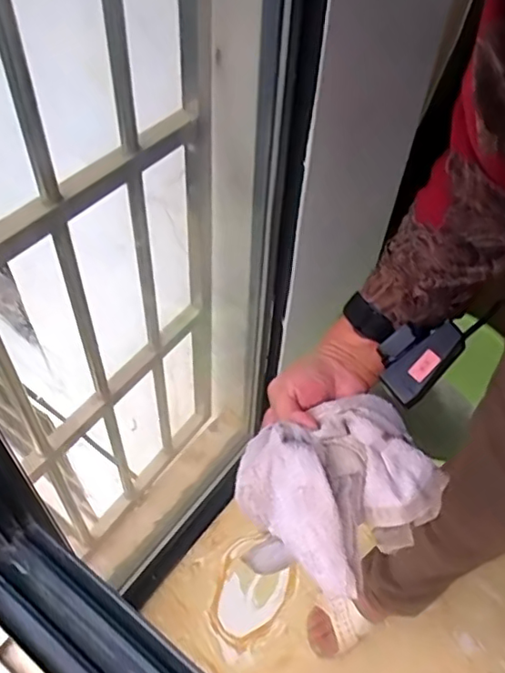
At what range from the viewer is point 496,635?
40.14 inches

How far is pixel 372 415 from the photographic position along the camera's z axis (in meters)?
0.43

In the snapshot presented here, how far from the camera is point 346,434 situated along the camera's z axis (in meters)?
0.42

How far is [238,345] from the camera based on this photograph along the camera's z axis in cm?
111.2

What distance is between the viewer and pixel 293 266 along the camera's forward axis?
2.597 ft

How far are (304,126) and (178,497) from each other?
0.78 m

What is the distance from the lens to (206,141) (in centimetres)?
73.6

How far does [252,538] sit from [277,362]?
0.38 m

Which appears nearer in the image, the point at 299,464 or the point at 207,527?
the point at 299,464

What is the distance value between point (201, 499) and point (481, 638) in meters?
0.56

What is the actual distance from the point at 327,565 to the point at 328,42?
47.2 cm

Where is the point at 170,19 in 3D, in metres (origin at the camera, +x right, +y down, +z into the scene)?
(-0.086, -0.333, 0.606)

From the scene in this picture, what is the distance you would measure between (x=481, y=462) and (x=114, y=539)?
0.69 m

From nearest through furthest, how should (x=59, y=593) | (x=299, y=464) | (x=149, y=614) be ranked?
(x=299, y=464) → (x=59, y=593) → (x=149, y=614)

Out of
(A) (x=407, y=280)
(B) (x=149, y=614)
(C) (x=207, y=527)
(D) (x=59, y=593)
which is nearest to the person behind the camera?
(A) (x=407, y=280)

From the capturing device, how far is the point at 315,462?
15.75 inches

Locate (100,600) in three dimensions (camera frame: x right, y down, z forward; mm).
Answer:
(-137, 238, 520)

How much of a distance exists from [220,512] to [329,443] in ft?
2.49

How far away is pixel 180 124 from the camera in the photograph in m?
0.71

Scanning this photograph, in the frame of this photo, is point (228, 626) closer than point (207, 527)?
Yes

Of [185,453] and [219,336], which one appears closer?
[219,336]

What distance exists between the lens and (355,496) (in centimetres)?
42.4

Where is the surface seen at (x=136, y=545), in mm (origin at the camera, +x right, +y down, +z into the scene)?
(-215, 386, 1067)
